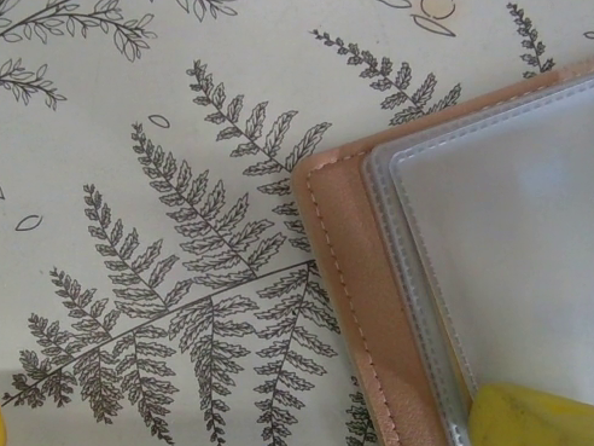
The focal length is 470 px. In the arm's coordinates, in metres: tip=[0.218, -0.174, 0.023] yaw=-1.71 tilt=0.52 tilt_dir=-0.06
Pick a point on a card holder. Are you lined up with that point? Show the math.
Card holder: pixel (399, 215)
Where the gripper would land: (238, 397)
Offset right in the image ≈ 0.035 m
Offset up in the image ≈ 0.039 m
Image right, in the arm's axes = (cos(yaw), sin(yaw)) = (cos(-1.71), sin(-1.71)) = (-0.139, -0.990)
Image up, in the arm's axes = (-sin(yaw), cos(yaw)) = (0.990, -0.139)
Move = offset right × image right + offset up × image up = 0.035 × (-0.139, -0.990) + 0.039 × (0.990, -0.139) = (0.034, -0.040) m
Goal = tip + move = (0.218, -0.174) + (0.034, -0.040) = (0.252, -0.214) m
Length of the move = √(0.034² + (-0.040)²) = 0.052 m
Lined up (within 0.02 m)? 0.052 ≥ 0.02, so no
